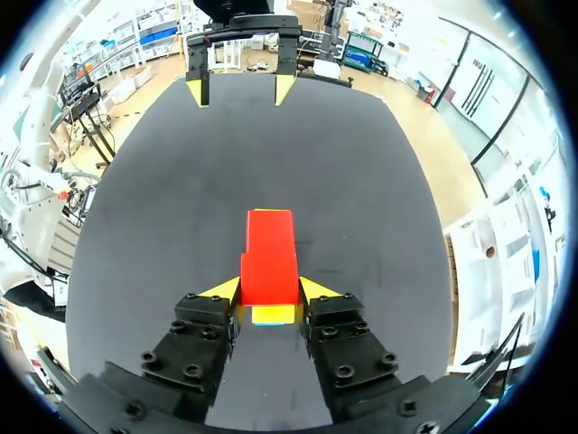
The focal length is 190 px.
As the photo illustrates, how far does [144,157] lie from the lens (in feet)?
0.937

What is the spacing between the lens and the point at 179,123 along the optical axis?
0.333m

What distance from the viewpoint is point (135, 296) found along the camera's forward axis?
18.1 cm

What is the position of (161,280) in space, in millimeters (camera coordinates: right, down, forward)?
(-146, 88, 198)

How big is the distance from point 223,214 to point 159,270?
116 millimetres

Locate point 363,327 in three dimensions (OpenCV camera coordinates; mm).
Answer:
(36, 48, 63)

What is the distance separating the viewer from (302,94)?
41.9 cm

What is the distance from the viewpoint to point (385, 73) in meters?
2.828

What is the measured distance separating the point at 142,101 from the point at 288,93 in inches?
94.81

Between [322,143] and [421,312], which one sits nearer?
[421,312]

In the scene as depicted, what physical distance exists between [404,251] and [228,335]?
0.281 metres

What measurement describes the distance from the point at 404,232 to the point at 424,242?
5.0 centimetres

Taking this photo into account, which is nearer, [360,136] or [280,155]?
[280,155]

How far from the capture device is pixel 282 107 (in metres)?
0.379

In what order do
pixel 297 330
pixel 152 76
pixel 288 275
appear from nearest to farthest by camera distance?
1. pixel 288 275
2. pixel 297 330
3. pixel 152 76

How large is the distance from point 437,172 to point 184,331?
2383 millimetres

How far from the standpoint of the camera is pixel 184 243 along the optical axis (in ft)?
0.735

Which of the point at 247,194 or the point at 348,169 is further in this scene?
the point at 348,169

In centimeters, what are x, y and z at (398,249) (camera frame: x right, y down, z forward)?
(18.6, 5.8, 24.6)

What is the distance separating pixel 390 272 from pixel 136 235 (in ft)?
1.205

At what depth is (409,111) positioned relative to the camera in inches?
83.36

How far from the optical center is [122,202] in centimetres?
24.0

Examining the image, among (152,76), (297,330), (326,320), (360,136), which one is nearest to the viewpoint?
(326,320)
